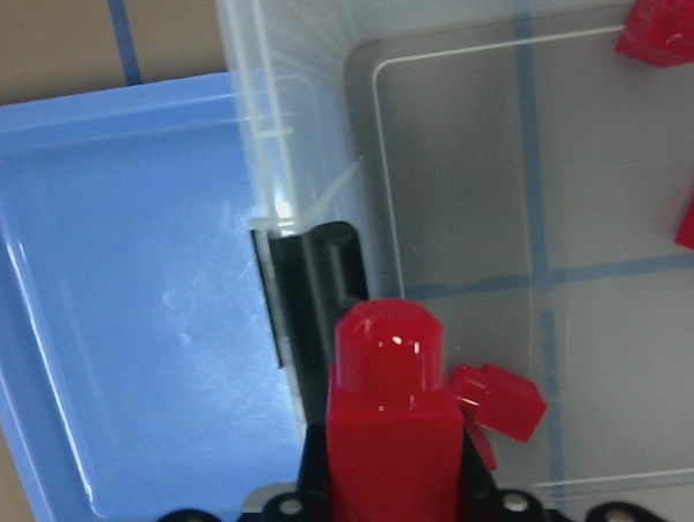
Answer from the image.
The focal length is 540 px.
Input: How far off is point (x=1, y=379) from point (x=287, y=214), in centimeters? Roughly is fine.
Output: It's about 27 centimeters.
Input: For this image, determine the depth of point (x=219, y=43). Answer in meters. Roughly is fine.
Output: Looks like 0.31 meters.
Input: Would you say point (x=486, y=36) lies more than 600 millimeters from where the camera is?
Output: No
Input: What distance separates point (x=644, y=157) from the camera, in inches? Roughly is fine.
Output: It's 13 inches away.
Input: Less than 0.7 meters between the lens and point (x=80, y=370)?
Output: Yes
